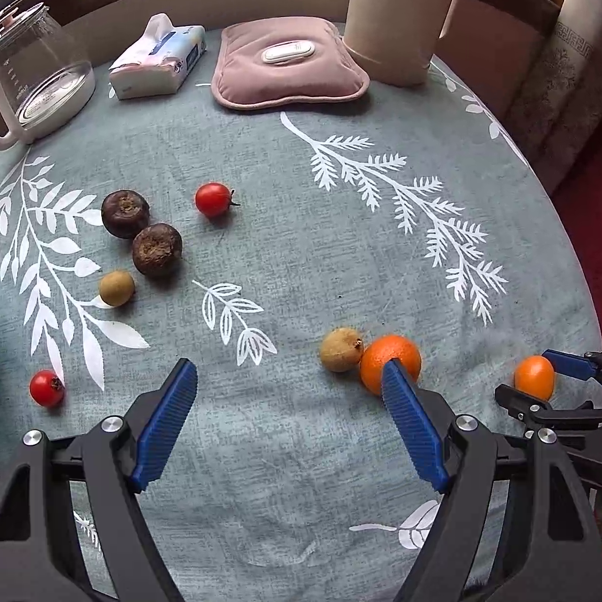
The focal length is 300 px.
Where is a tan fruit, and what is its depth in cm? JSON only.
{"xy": [343, 345], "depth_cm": 17.8}
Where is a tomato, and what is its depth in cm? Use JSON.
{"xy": [212, 198], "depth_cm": 21.7}
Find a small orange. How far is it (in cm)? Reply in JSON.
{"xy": [387, 347], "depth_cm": 16.9}
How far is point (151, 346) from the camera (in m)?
0.20
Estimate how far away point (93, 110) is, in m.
0.30
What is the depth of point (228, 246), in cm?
22.5
